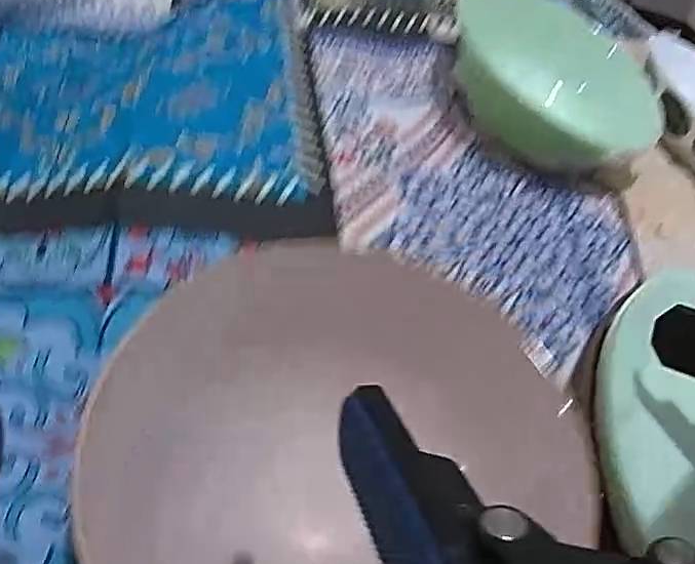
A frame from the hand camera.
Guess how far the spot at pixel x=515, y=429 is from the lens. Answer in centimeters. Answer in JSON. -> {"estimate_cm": 19.1}
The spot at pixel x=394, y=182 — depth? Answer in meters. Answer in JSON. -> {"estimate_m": 0.297}
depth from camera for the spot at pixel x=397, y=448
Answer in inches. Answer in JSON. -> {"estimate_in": 3.8}
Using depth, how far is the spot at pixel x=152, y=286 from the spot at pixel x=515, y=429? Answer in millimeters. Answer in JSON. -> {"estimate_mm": 137}
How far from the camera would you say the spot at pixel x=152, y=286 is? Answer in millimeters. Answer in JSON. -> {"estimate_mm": 223}
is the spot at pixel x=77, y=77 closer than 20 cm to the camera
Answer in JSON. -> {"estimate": false}
